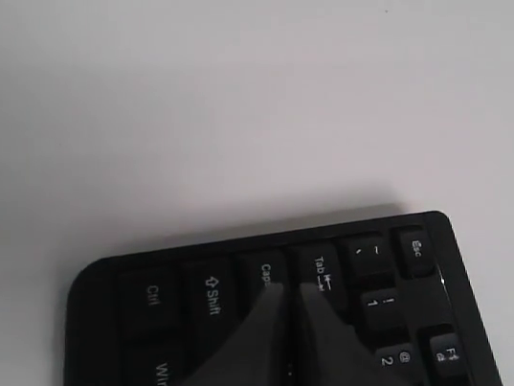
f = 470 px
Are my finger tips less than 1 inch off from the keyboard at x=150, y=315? no
